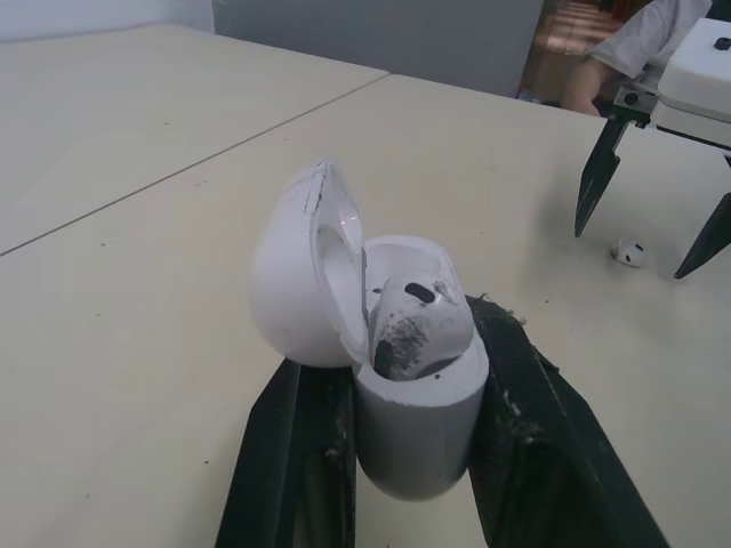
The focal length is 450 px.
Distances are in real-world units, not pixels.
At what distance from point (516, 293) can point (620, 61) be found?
101.8 centimetres

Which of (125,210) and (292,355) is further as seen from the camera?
(125,210)

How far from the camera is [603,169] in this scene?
0.256 m

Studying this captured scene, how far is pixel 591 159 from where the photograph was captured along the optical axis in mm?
260

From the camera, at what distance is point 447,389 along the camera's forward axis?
0.061 meters

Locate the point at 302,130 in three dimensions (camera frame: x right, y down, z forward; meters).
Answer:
(-0.057, -0.126, 0.388)

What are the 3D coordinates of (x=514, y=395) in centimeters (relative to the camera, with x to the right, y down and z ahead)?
(2.0, 1.6, 6.0)

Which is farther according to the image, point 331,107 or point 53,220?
point 331,107

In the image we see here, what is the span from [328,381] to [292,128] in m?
0.363

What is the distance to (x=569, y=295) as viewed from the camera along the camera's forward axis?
24.4cm

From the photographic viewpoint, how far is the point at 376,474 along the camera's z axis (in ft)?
0.235

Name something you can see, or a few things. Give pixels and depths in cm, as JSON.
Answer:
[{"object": "earbud case", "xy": [418, 425], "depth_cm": 6.1}]

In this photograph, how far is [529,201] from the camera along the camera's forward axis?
325mm

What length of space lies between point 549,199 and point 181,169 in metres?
0.263

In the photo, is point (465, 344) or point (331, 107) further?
point (331, 107)

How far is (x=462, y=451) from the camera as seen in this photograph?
68 millimetres

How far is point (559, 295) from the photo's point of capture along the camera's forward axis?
24.3 centimetres

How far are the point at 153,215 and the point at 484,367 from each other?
0.806 ft
